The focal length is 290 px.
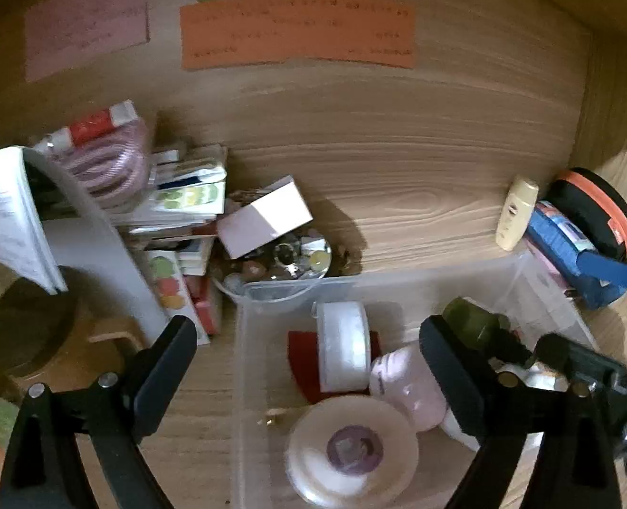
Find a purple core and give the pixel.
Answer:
(353,449)

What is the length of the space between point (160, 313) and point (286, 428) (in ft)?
0.414

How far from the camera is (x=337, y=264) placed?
0.314m

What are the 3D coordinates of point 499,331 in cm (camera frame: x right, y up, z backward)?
(13.7, -5.9, -17.9)

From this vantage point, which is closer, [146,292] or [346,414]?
[346,414]

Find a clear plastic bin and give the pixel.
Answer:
(252, 406)

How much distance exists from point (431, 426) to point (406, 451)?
0.033 meters

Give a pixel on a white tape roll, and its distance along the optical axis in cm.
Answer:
(341,347), 17.0 cm

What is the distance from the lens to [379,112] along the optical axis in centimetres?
24.9

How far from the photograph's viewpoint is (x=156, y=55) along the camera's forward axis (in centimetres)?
17.6

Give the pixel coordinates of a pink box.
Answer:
[264, 216]

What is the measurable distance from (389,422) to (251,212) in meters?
0.170

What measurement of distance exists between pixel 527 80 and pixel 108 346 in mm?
488

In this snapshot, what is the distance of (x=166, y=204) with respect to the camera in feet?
0.549

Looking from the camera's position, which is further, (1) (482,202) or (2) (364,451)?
(1) (482,202)

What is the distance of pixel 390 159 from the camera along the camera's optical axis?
0.282m

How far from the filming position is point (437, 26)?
195mm

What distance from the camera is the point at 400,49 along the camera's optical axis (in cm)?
20.9

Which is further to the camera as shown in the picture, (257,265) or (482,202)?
(482,202)

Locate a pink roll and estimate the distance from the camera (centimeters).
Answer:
[406, 394], 14.9 centimeters

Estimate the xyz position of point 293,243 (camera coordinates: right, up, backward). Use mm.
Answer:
(-17, 9, -253)

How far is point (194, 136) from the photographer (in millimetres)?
231
